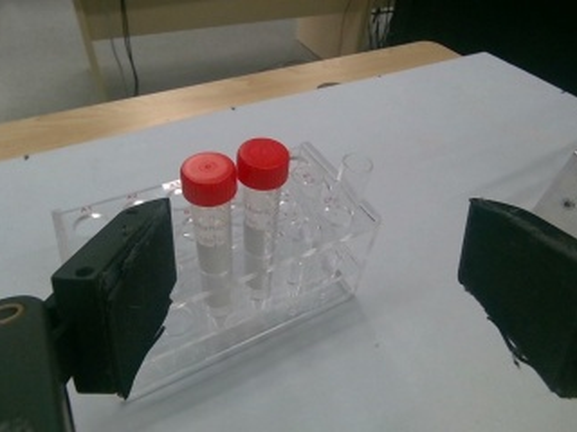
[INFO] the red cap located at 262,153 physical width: 1.9 centimetres.
